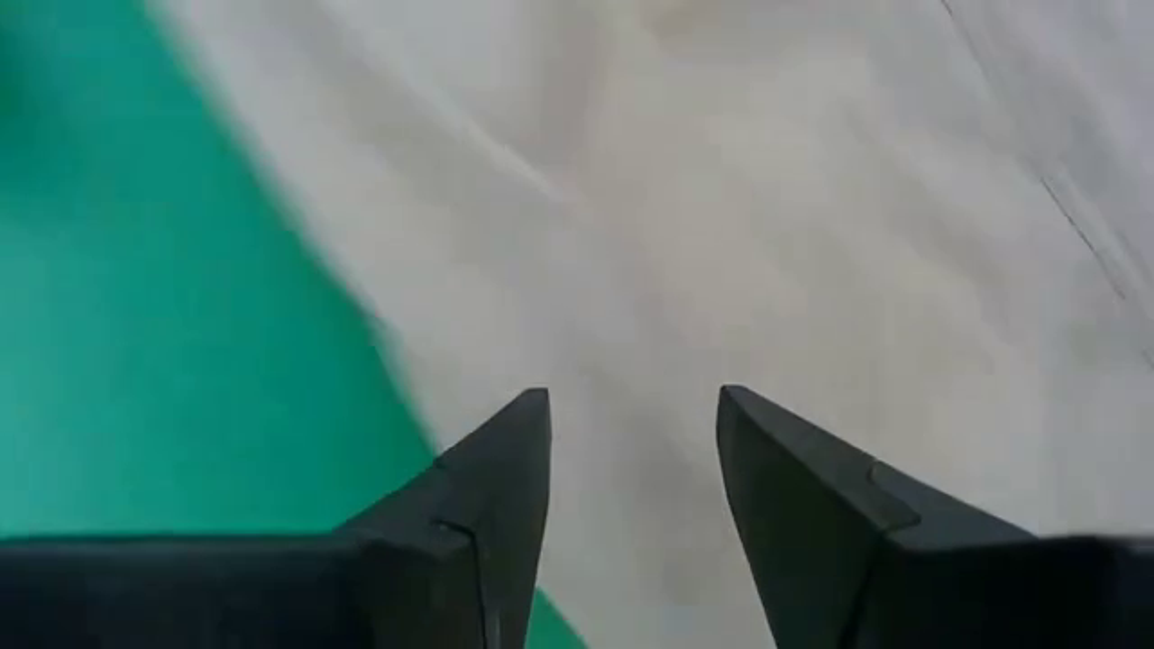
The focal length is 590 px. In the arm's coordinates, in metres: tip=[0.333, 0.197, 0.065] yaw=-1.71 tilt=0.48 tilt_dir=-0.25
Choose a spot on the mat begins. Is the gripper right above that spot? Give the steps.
Mat begins: at (630, 424)
Spot straight below the gripper: (600, 412)
Offset right in the image ~ 0.010 m
Offset up in the image ~ -0.004 m
Image right, in the arm's axes = (cos(yaw), sin(yaw)) = (cos(-1.71), sin(-1.71)) = (-0.139, -0.990)
Image up, in the arm's axes = (-sin(yaw), cos(yaw)) = (0.990, -0.139)
Move = offset right * image right + offset up * image up = 0.010 * (-0.139, -0.990) + (-0.004) * (0.990, -0.139) = (-0.005, -0.009) m
Goal = tip + move = (0.333, 0.197) + (-0.005, -0.009) = (0.328, 0.188) m
Length of the move = sqrt((-0.005)**2 + (-0.009)**2) = 0.010 m
Lined up (within 0.02 m)? 0.010 < 0.02, so yes
